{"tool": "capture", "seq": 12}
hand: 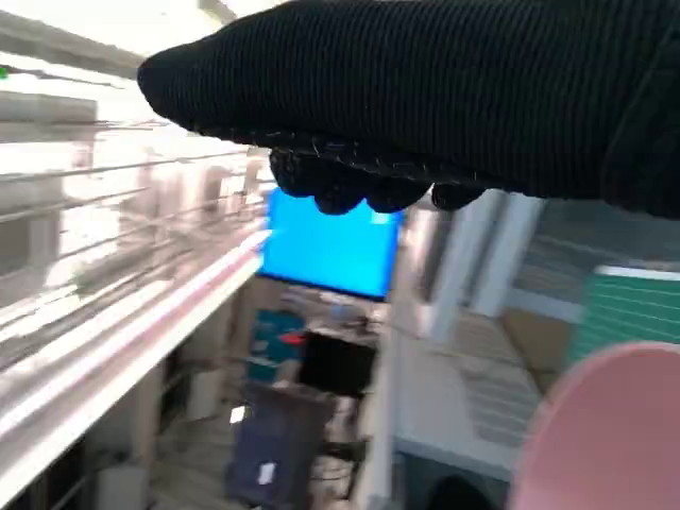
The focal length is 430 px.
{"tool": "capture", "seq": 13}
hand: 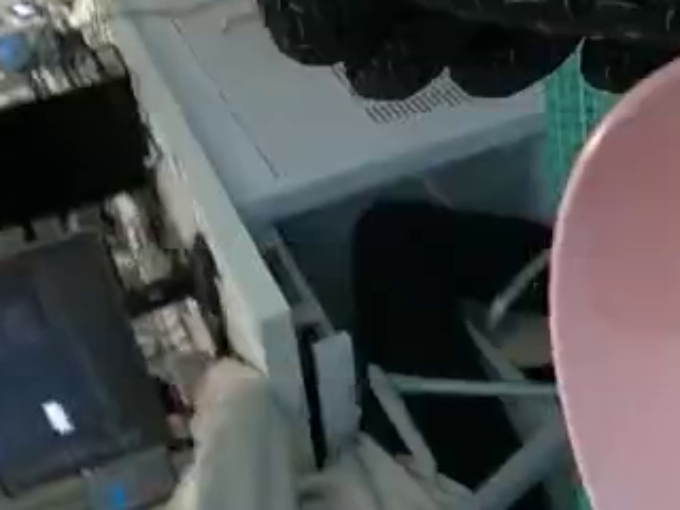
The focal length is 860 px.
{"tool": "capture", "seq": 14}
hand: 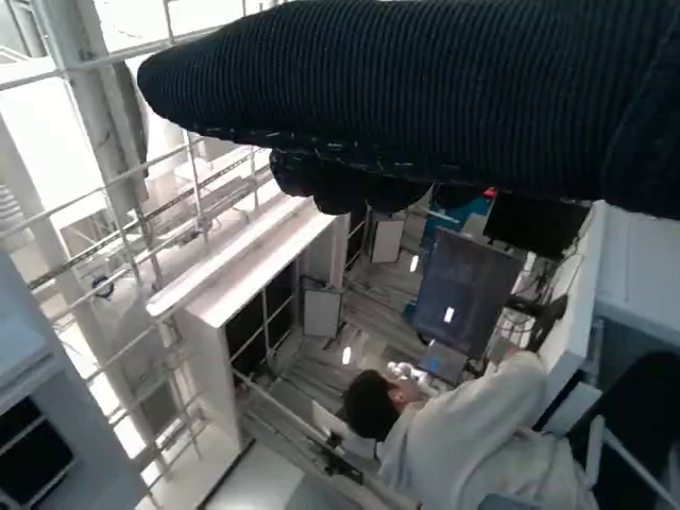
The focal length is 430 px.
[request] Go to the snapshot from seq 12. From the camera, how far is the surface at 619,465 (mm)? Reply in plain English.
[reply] It's about 217 millimetres away.
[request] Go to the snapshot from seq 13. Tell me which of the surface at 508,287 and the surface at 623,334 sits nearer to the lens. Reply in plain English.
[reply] It looks like the surface at 623,334 is nearer.
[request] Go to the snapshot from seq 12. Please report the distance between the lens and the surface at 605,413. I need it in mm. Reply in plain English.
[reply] Maybe 217 millimetres.
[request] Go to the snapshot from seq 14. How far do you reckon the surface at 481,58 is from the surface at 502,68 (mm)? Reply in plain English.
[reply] 3 millimetres or so.
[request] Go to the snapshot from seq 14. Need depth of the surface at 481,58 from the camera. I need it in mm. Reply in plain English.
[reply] About 59 millimetres.
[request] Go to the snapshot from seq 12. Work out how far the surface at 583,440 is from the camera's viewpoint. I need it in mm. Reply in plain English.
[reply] About 224 millimetres.
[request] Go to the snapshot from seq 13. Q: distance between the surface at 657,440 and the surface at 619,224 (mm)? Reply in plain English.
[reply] Just about 53 millimetres.
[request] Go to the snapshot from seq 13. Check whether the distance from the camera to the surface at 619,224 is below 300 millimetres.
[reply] yes
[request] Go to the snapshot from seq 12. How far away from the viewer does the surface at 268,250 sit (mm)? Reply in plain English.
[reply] It's roughly 816 millimetres from the lens.
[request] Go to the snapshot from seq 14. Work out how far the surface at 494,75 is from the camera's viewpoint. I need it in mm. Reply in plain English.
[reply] The camera is 59 millimetres from the surface at 494,75.
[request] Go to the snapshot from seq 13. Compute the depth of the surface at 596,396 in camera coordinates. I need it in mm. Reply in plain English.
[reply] Roughly 179 millimetres from the viewpoint.
